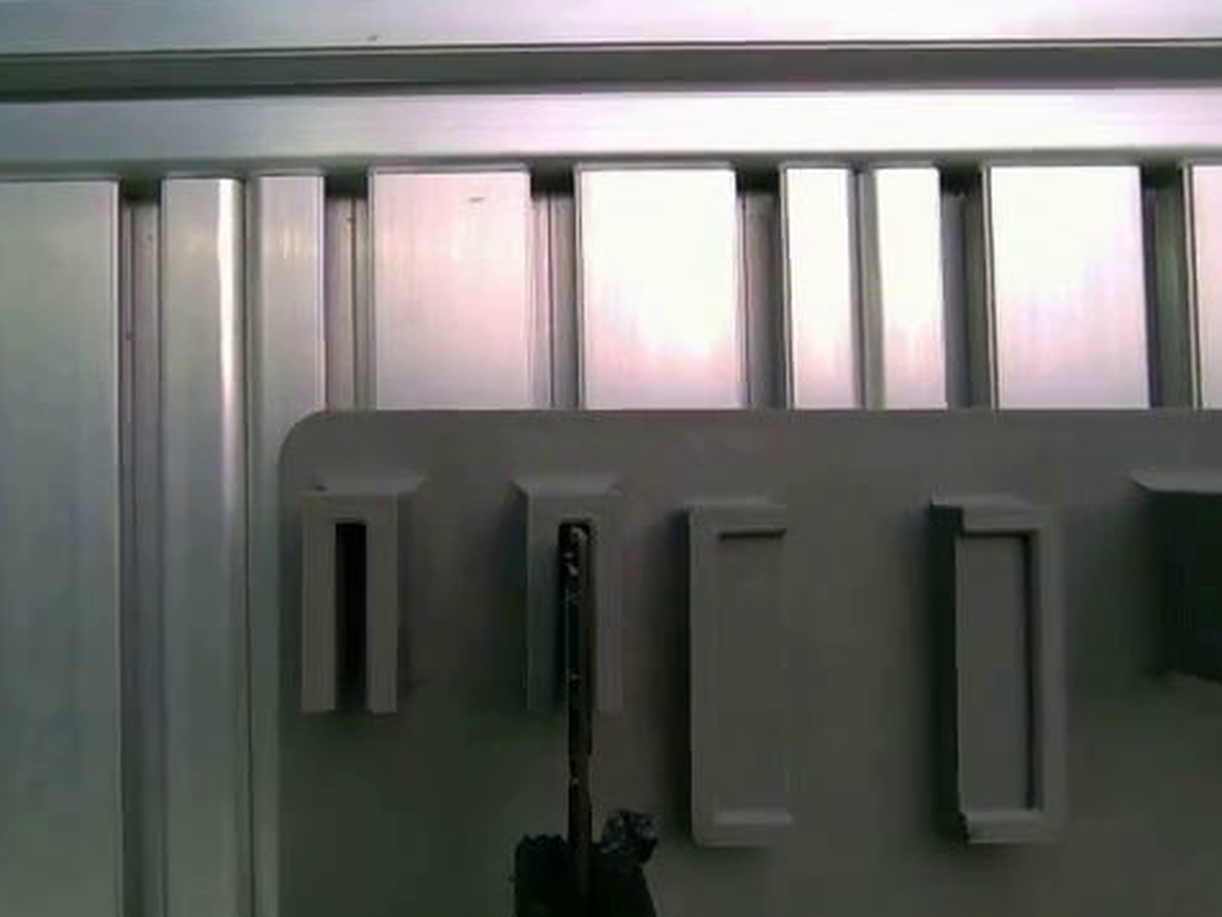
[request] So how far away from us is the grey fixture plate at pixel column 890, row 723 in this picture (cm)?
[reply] About 18.6 centimetres.
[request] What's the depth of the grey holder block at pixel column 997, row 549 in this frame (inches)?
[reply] It's roughly 7.0 inches from the lens.
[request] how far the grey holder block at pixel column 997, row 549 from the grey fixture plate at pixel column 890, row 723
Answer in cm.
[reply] It's about 3.7 centimetres.
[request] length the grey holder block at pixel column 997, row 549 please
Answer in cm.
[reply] Roughly 5.9 centimetres at its longest.
